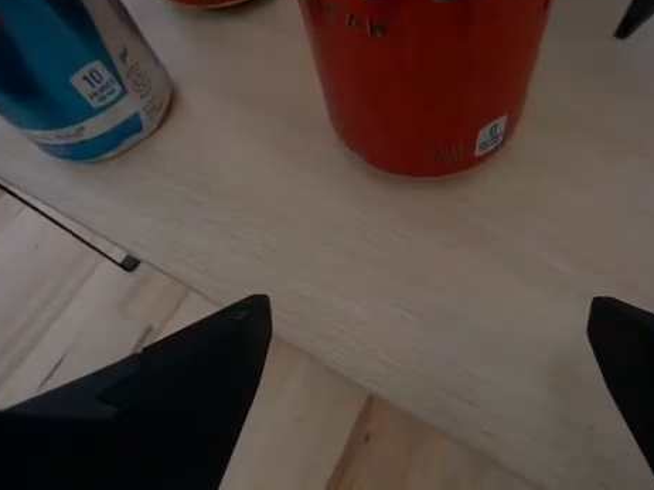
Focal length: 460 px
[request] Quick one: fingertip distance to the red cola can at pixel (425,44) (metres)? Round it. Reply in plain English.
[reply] The gap between the jaw tips and the red cola can at pixel (425,44) is about 0.06 metres.
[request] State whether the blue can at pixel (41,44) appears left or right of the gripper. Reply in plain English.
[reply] Measured against the claw, the blue can at pixel (41,44) lies left.
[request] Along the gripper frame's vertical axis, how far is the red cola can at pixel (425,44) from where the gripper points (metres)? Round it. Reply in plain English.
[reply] In the gripper's own frame, the vertical correction needed to align with the red cola can at pixel (425,44) is 0.06 metres up.
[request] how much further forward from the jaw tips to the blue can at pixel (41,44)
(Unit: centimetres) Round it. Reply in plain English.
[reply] The forward distance from the fingertips along the gripper's pointing direction to the blue can at pixel (41,44) is 4 centimetres.
